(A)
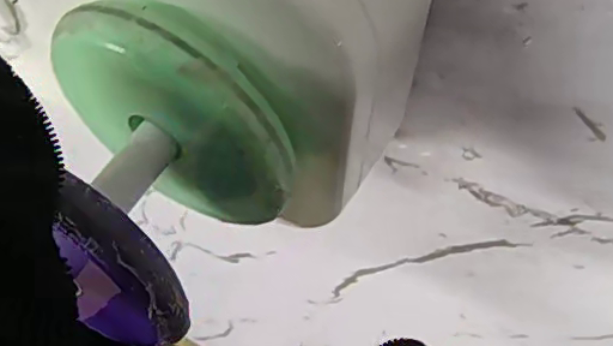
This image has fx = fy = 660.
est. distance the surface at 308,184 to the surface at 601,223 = 0.07 m
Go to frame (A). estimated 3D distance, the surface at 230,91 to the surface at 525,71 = 0.06 m
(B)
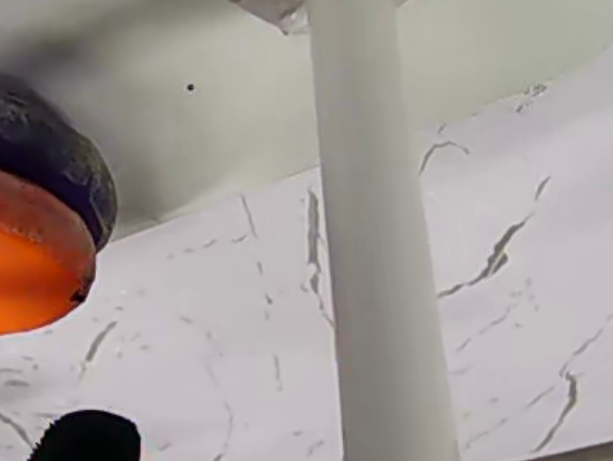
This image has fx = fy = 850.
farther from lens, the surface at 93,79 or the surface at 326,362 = the surface at 326,362
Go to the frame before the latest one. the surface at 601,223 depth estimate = 0.16 m
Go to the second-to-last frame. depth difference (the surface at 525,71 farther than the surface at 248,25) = 0.03 m
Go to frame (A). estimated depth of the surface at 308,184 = 0.14 m
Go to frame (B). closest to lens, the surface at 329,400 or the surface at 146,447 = the surface at 329,400
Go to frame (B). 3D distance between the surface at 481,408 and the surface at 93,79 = 0.28 m
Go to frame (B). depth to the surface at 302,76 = 0.13 m
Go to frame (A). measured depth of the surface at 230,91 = 0.11 m
